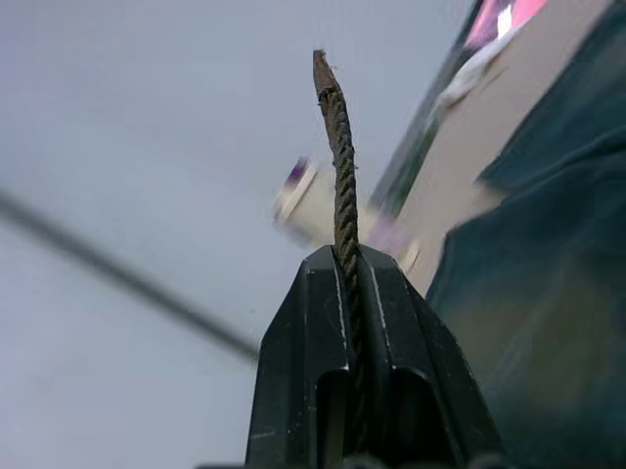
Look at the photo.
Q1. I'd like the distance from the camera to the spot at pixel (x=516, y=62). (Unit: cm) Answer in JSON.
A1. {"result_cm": 55.2}

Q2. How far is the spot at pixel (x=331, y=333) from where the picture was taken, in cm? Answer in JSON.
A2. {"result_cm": 6.2}

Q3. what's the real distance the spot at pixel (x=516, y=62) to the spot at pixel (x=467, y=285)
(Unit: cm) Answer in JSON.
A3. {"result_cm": 41.5}

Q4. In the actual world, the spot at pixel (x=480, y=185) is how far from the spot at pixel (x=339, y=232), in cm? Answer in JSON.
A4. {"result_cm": 37.9}

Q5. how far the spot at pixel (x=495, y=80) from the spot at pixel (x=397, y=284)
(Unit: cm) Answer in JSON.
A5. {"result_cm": 64.1}

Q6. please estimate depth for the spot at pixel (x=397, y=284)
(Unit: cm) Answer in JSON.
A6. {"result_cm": 7.2}

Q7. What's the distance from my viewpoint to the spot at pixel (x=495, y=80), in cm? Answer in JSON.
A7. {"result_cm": 59.7}

